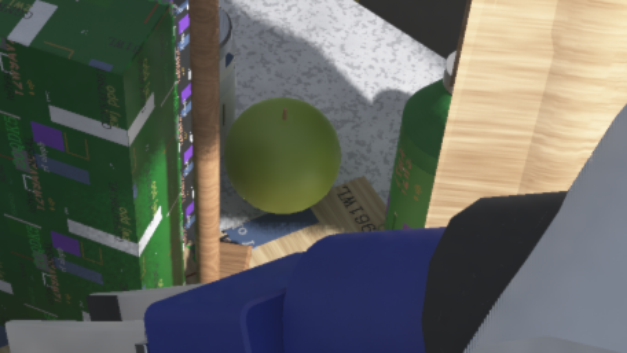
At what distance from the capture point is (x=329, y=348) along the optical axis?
0.396 m

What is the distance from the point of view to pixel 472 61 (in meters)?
0.524

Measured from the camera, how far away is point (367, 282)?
39.1cm

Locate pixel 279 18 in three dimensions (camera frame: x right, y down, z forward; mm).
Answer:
(-27, -127, 963)

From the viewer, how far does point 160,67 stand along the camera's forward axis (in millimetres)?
578

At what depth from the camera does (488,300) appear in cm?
34.9

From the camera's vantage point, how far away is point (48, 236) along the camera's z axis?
2.168ft

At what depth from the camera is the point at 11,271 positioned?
27.80 inches

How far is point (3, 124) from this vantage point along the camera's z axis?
0.596 meters

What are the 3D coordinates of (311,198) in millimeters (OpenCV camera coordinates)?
(-2, 15, 805)

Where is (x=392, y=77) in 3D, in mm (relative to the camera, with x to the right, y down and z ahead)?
(60, -76, 928)

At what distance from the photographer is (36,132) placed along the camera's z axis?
0.591 meters
